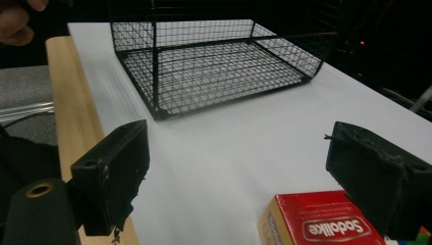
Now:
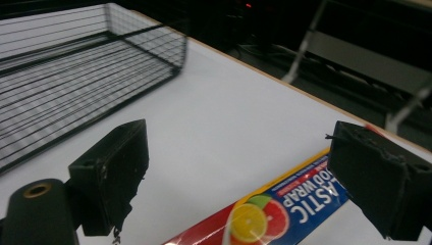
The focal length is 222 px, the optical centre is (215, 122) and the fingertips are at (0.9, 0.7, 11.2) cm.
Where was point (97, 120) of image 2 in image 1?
[232, 103]
